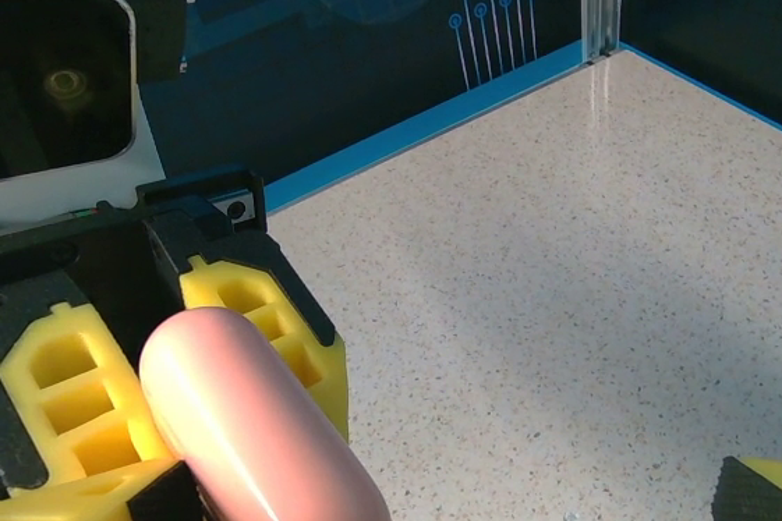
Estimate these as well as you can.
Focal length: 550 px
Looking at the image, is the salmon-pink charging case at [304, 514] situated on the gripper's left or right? Left
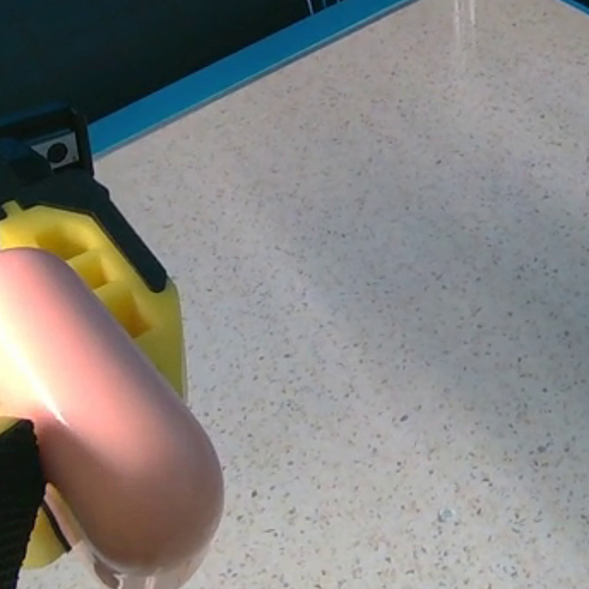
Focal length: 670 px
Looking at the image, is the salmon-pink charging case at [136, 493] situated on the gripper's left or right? Left
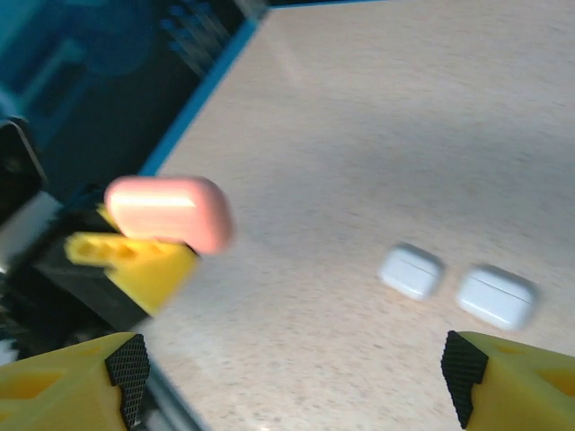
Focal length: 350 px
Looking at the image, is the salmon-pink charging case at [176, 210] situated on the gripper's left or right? Left
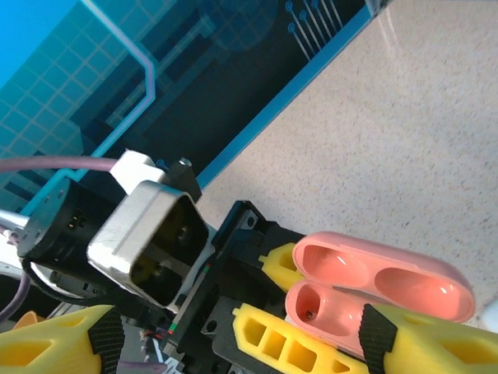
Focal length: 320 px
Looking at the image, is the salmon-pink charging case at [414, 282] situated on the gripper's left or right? Right
